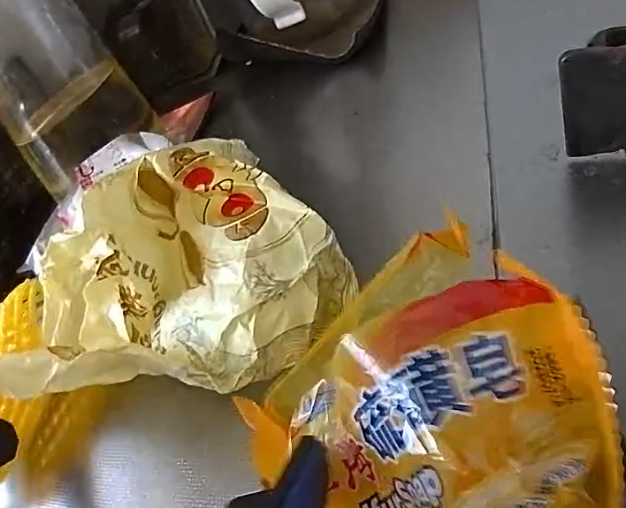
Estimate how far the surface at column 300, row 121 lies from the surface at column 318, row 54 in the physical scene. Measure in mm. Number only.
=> 52
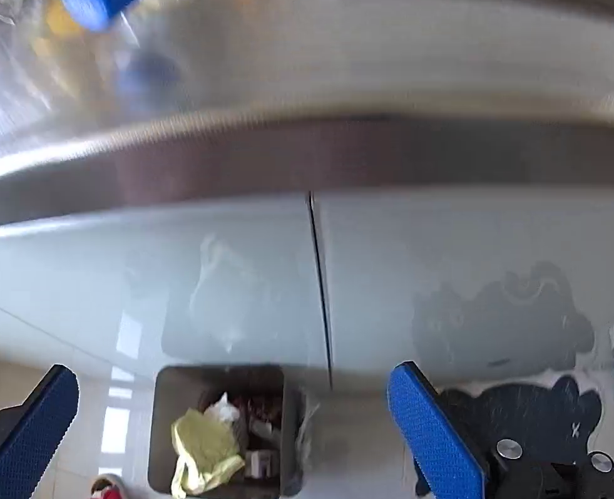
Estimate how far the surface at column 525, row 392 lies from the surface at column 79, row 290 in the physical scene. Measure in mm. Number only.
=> 920
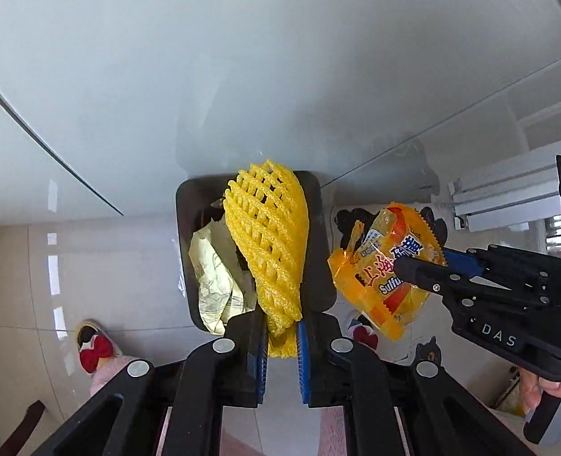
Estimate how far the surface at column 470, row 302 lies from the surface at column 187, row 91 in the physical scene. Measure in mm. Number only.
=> 213
